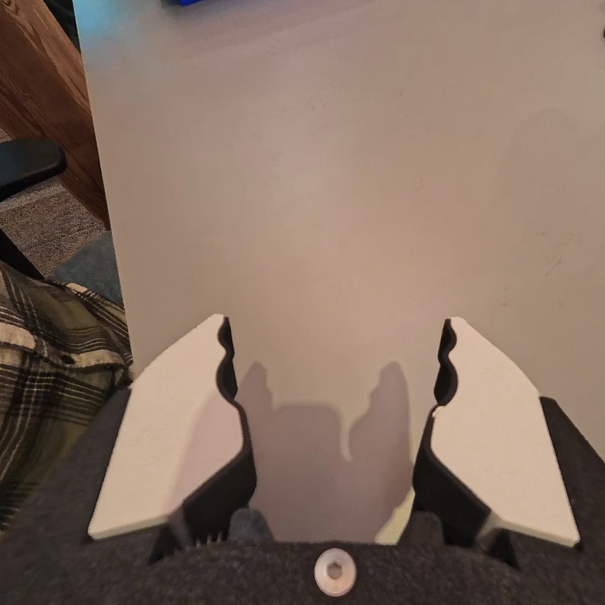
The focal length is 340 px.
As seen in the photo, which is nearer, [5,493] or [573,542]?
[573,542]

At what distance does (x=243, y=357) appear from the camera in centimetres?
25.1

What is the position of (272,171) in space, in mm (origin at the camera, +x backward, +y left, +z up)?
(-338, 25, 120)

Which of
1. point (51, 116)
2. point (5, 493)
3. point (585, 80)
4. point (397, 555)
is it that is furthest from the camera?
point (51, 116)

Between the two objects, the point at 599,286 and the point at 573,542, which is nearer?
the point at 573,542

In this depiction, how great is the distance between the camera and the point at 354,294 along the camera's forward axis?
0.851 feet

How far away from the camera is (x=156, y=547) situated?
0.177 feet

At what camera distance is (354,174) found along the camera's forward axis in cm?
31.8

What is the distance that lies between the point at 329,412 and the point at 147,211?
0.252 m

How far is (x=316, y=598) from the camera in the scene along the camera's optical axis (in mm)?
42

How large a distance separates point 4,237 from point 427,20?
642mm

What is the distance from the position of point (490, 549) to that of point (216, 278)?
0.265 m

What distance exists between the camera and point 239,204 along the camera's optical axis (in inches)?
12.79

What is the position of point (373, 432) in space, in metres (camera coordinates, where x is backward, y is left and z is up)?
(-0.208, -0.047, -0.086)

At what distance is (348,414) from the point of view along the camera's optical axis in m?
0.216

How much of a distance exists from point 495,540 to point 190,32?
58.6 cm

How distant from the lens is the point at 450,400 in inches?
3.20

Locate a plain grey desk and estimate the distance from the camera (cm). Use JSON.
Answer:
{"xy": [371, 156], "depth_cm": 32.6}
